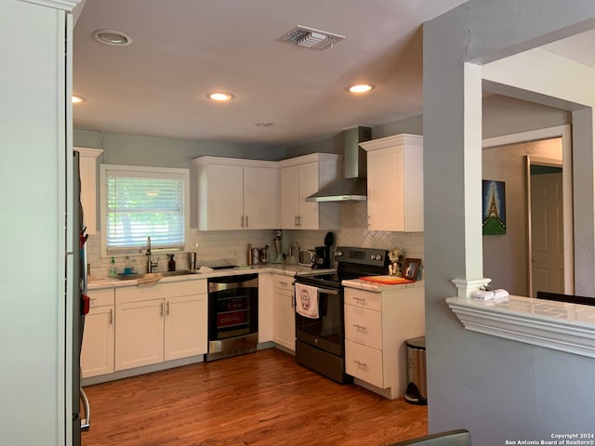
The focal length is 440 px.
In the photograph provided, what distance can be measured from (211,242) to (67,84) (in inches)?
152

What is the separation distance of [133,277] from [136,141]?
1.45 metres

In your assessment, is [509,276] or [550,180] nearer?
[509,276]

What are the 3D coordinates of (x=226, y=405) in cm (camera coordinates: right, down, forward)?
(-56, 144, 351)

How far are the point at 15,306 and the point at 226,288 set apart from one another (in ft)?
11.1

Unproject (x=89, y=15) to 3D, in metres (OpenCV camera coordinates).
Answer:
(-0.92, -0.92, 1.97)

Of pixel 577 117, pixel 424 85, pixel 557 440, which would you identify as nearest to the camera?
pixel 557 440

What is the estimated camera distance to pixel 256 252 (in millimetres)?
5477

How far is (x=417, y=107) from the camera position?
145 inches

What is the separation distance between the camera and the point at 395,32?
216 centimetres

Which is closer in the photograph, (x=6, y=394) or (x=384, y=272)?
(x=6, y=394)

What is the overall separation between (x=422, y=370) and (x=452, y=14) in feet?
8.54

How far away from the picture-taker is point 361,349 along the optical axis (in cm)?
373

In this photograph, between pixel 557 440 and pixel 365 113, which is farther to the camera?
pixel 365 113

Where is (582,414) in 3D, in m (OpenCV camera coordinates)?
(0.98, 0.66, 1.54)

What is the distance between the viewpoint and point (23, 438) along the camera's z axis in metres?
1.37

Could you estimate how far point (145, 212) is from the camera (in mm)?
4852

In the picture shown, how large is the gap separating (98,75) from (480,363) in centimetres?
270

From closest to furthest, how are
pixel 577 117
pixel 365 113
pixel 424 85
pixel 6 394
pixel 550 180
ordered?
1. pixel 6 394
2. pixel 424 85
3. pixel 577 117
4. pixel 365 113
5. pixel 550 180

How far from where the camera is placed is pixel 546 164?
4.39m

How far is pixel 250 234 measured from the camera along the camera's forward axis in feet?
18.2

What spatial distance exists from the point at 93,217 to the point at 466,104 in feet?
11.7

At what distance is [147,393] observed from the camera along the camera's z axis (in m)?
3.81
